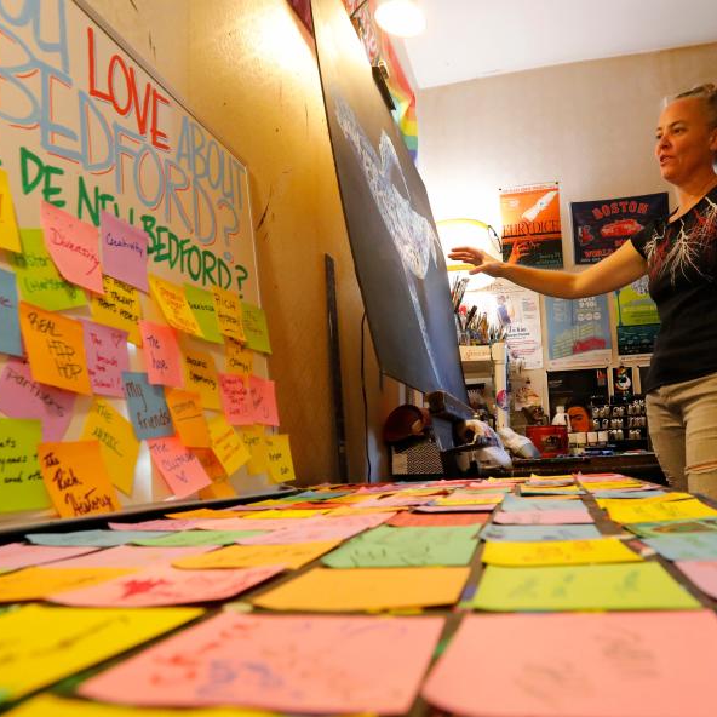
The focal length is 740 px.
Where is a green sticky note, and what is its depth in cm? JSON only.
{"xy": [581, 589], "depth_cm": 30.6}
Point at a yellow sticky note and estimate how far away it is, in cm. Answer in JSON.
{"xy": [557, 552], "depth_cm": 37.6}
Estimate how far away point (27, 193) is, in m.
0.558
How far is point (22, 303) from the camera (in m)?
0.539
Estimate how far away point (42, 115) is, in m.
0.585
